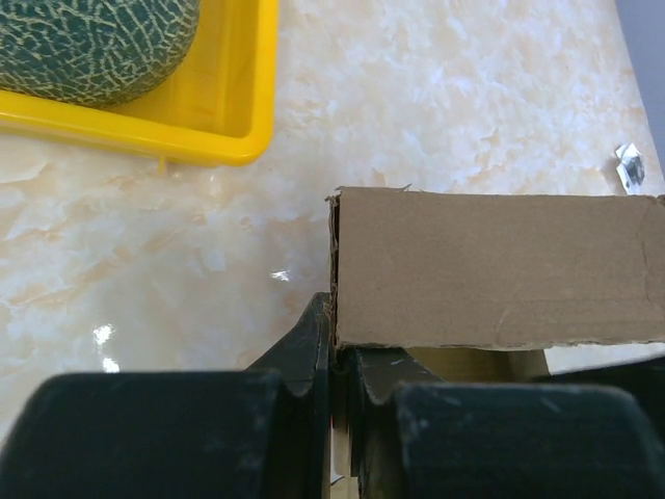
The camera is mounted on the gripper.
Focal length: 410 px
Estimate, in the real 3D scene, the distance from the point at (222,187) to the point at (161,152). Tell me briefly.
=> About 2.7 inches apart.
Give me the direct distance from the point at (42,183) to the point at (585,326). Tell me briefly.
=> Best guess: 9.9 inches.
Tell me the distance between the camera and the point at (582,290). Tell me briefly.
=> About 4.0 inches.
